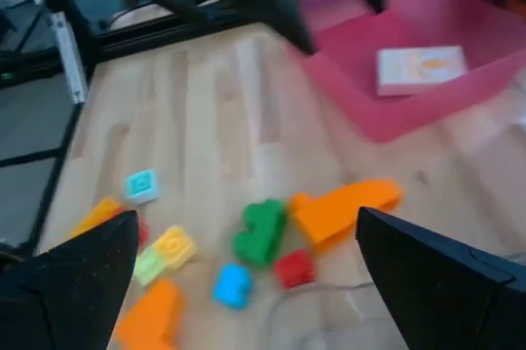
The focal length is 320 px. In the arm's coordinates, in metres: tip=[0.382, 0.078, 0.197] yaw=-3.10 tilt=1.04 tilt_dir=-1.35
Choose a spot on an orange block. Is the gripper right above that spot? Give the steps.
Orange block: at (325, 215)
Where the gripper would land: (311, 338)
Offset right in the picture ≈ 0.031 m
Offset up in the picture ≈ 0.097 m
Picture right, in the arm's axes = (cos(yaw), sin(yaw)) = (cos(-3.10), sin(-3.10)) = (-0.999, -0.042)
Picture up, in the arm's axes = (-sin(yaw), cos(yaw)) = (0.042, -0.999)
Move = offset right × picture right + offset up × picture up = 0.031 × (-0.999, -0.042) + 0.097 × (0.042, -0.999) = (-0.027, -0.098) m
New position = tip + move = (0.382, 0.078) + (-0.027, -0.098) = (0.355, -0.020) m
Distance to move = √((-0.027)² + (-0.098)²) = 0.102 m
Lined up (within 0.02 m)? 0.102 ≥ 0.02, so no
